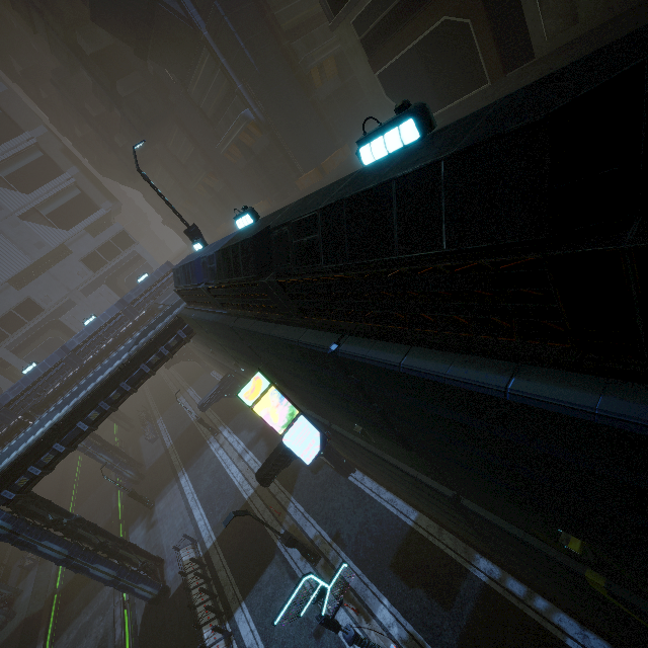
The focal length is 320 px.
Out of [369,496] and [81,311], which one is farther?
[81,311]

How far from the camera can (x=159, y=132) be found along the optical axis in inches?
1347

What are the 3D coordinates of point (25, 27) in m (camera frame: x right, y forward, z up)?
(-35.20, 38.25, 34.96)

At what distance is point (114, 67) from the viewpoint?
96.4 feet

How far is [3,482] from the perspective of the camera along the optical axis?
15.2m

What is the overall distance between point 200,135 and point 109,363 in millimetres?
24731

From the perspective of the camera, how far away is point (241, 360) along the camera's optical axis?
15977 mm

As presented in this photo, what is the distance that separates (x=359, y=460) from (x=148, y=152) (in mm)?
45152

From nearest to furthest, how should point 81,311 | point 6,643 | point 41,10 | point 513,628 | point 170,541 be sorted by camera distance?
1. point 513,628
2. point 170,541
3. point 6,643
4. point 41,10
5. point 81,311

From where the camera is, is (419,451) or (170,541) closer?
(419,451)

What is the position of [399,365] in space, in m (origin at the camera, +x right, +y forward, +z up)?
(1.09, 4.69, -0.59)

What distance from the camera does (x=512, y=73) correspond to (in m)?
13.4

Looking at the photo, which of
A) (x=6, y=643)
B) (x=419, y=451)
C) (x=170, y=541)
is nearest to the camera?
(x=419, y=451)

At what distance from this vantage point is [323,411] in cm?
1269

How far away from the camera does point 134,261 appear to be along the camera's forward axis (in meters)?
52.1

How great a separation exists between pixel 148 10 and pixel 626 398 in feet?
105

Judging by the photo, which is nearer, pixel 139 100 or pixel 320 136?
pixel 320 136

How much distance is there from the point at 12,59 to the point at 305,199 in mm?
64006

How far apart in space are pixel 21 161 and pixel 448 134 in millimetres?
62349

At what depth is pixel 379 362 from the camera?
16.5 feet

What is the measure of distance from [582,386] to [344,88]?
28584mm

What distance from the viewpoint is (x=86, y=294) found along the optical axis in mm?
49062

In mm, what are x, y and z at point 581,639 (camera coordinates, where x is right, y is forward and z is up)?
(7611, 9570, -9316)
